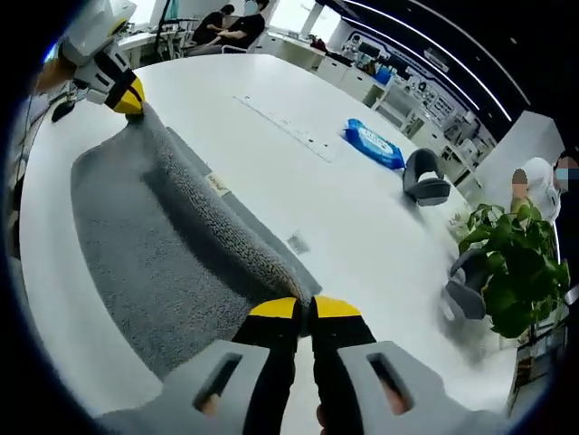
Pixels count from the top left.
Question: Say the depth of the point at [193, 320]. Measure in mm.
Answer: Roughly 118 mm.

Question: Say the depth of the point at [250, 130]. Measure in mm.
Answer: Roughly 311 mm.

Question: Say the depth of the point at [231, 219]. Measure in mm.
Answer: Roughly 135 mm.

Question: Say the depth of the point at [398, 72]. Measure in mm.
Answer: Roughly 3808 mm.

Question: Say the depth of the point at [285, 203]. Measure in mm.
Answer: Roughly 248 mm.

